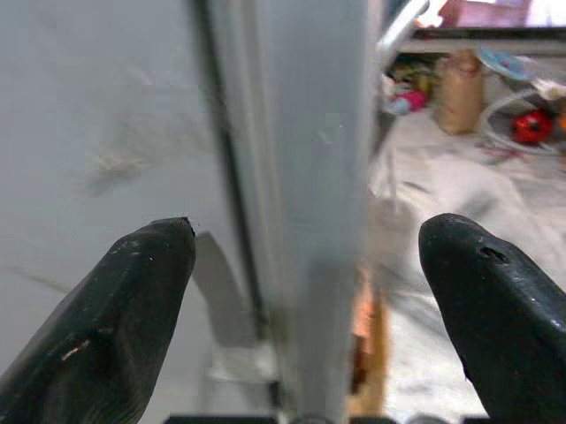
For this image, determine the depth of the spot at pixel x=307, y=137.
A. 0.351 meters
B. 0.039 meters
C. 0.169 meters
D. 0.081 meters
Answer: D
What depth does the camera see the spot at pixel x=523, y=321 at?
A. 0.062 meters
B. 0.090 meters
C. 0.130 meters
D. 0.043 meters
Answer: A
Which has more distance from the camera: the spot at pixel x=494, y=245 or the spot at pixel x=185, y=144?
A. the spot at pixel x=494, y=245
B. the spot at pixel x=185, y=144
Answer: B
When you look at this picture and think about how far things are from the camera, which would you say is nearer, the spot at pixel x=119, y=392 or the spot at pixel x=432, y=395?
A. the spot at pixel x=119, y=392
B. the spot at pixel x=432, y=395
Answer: A
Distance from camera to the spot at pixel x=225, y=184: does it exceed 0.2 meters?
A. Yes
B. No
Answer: B
